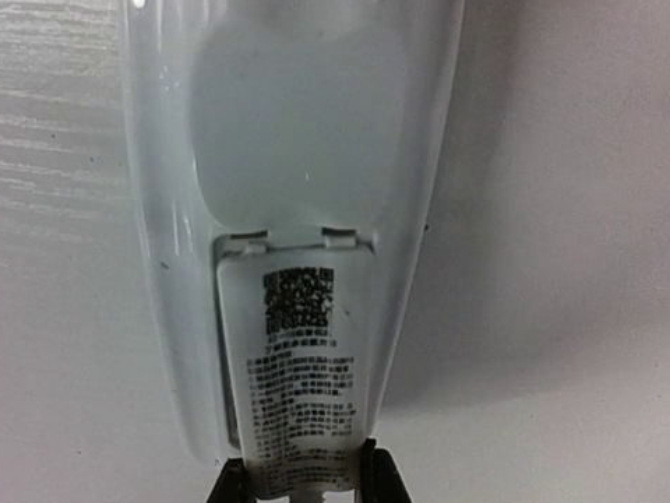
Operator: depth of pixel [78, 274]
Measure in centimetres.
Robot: About 9.3 cm
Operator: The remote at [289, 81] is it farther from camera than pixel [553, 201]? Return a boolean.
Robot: False
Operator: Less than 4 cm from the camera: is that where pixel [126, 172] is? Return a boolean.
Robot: False
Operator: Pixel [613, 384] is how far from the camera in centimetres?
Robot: About 16.4 cm
